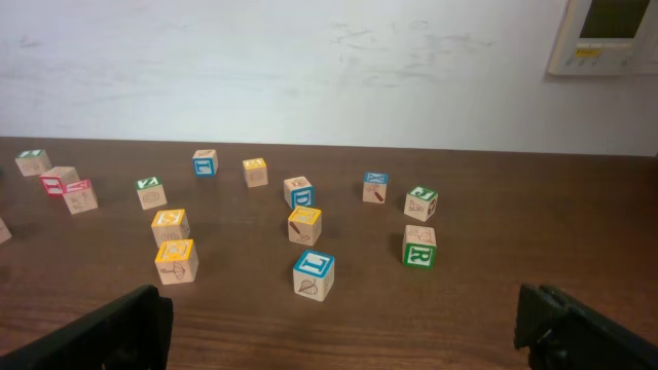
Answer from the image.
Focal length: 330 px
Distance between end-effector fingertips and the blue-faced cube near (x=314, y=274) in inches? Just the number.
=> 8.2
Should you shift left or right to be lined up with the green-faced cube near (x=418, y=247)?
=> right
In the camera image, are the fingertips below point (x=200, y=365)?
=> no
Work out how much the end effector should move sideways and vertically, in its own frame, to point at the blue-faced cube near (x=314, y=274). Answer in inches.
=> left: 0.5, then down: 5.0
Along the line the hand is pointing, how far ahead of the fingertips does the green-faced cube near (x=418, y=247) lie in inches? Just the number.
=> 8.3
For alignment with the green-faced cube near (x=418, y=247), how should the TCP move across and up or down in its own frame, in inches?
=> right: 3.7, then down: 5.1
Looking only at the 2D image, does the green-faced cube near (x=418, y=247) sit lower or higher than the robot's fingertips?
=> higher
